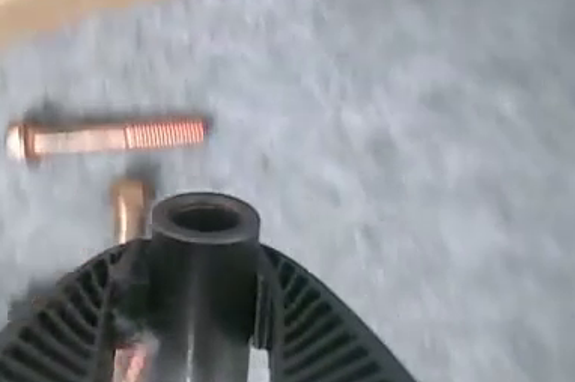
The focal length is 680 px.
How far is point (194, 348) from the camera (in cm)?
11.4
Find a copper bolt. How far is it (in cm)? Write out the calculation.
Position in the image: (32, 143)
Edges: (6, 142), (203, 137)
Size in pixels = sqrt((203 - 6)^2 + (142 - 137)^2) = 197 px
Actual size: about 7.3 cm
Distance from the camera = focal length * actual size / size in pixels = 680 * 7.3 / 197 = 25.2 cm
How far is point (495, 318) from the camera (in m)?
0.255
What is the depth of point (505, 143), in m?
0.247
